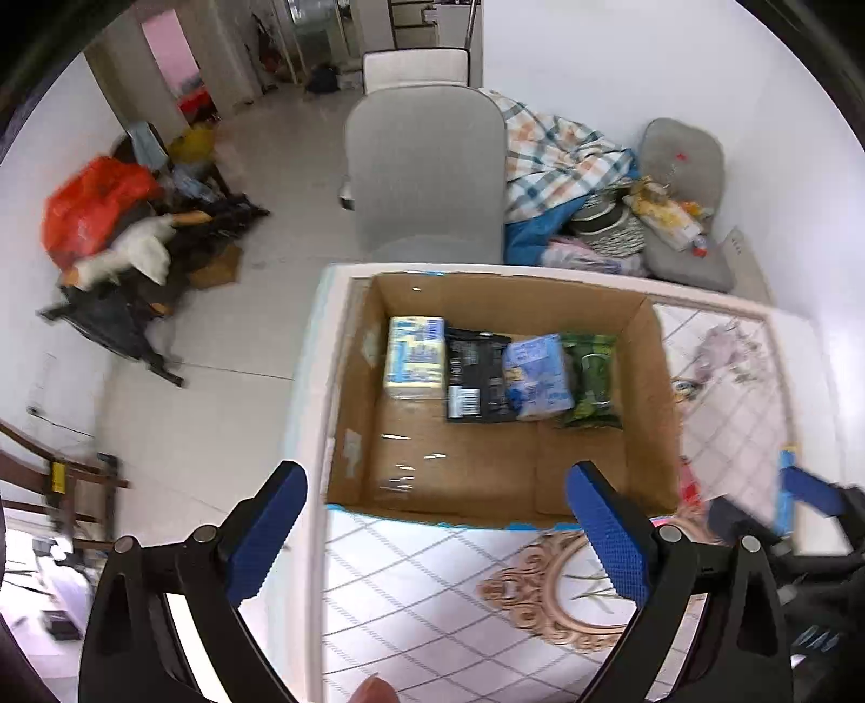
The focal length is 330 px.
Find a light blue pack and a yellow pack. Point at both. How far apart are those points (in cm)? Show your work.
Light blue pack: at (537, 375), depth ≈ 37.2 cm
Yellow pack: at (414, 356), depth ≈ 36.6 cm
Gap across the image ≈ 14.3 cm
Depth gap = 37.2 - 36.6 = 0.6 cm
Distance = √(gap across the image² + depth gap²) = √(14.3² + 0.6²) = 14.3 cm
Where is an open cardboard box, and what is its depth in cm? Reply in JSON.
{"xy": [643, 378], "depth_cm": 33.1}
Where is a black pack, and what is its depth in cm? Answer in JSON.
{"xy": [476, 372], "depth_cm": 38.5}
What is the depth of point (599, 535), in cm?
8.0
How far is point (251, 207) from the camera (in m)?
1.445
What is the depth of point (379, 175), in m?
0.694
